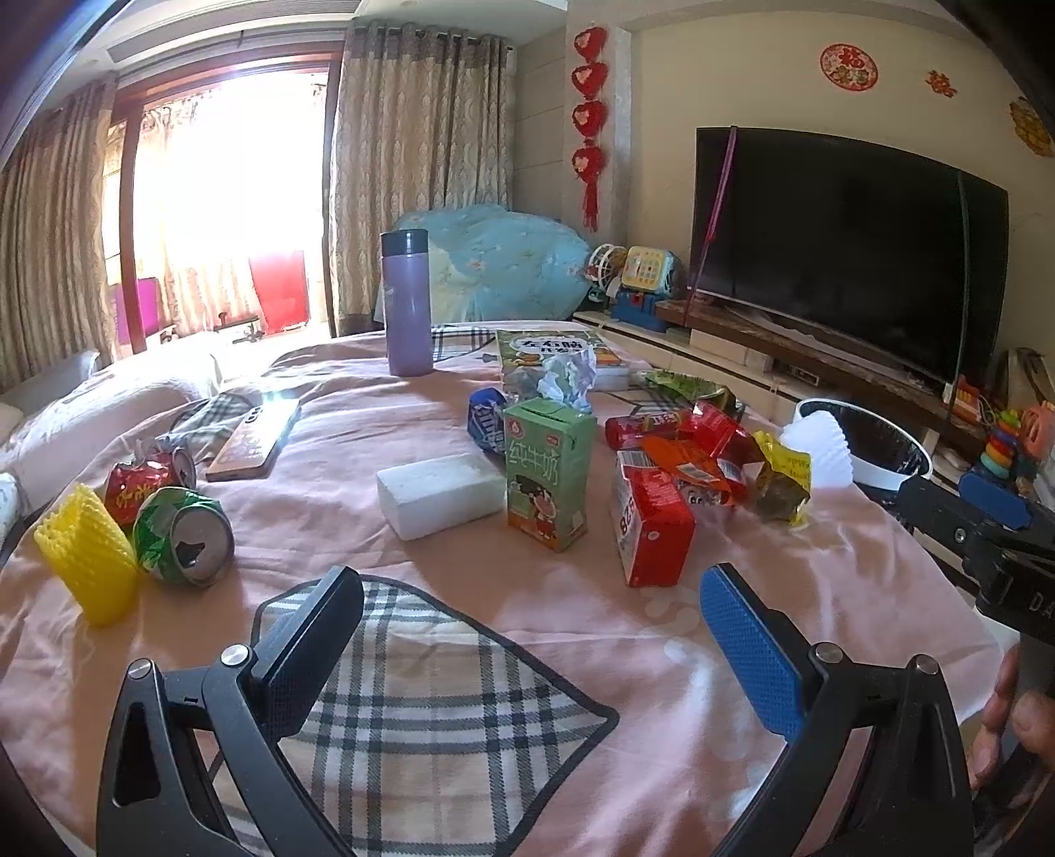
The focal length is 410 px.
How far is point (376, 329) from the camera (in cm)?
228.4
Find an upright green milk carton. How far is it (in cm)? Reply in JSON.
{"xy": [548, 478], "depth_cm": 26.7}
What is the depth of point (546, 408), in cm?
26.7
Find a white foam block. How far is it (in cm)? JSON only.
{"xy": [438, 494], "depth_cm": 29.0}
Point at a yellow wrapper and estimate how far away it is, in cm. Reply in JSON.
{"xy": [781, 480], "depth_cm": 29.0}
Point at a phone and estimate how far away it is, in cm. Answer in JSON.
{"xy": [254, 439], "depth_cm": 41.1}
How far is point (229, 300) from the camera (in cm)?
259.0
